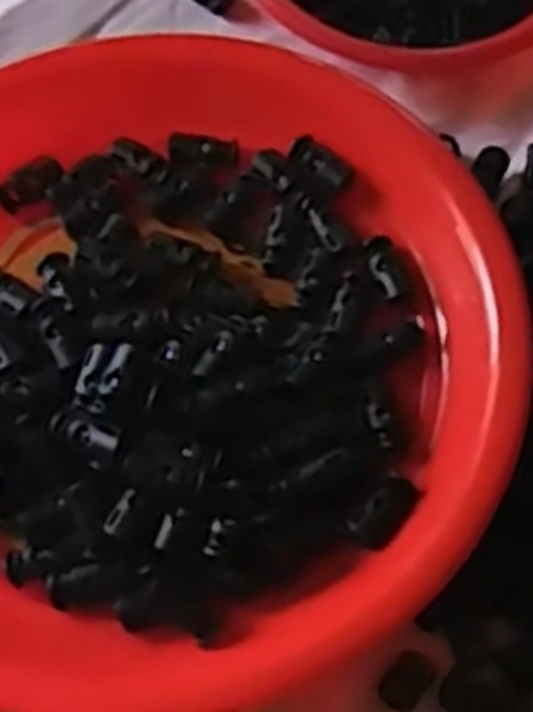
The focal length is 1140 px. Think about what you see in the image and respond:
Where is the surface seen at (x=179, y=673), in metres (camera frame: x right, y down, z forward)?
(-0.028, 0.103, 0.372)

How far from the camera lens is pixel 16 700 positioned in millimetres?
369

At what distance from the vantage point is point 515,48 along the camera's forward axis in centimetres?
49.1

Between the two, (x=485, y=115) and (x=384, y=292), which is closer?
(x=384, y=292)

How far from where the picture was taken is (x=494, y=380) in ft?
1.295

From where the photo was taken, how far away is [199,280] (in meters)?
0.428

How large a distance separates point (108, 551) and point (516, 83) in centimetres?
26.4

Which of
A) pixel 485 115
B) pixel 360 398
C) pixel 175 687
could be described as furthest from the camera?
pixel 485 115

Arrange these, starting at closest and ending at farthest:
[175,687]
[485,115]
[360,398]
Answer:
1. [175,687]
2. [360,398]
3. [485,115]

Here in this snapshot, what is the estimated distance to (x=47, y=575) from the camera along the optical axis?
39.0 cm

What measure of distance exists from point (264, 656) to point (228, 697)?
17 millimetres

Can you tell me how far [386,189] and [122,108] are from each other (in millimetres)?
110

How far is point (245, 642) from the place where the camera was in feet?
1.222

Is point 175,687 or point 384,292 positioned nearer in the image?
point 175,687

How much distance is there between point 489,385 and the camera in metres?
0.396

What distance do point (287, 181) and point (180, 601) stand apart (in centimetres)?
16.8

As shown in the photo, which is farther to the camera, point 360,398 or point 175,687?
point 360,398

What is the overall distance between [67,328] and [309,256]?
92 millimetres

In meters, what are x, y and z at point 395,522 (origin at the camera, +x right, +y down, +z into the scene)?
(0.044, 0.057, 0.387)

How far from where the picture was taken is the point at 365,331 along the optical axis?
0.419 m

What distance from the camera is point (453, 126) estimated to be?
19.17 inches

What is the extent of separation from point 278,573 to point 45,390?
0.103 metres

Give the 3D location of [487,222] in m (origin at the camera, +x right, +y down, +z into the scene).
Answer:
(0.082, -0.050, 0.421)
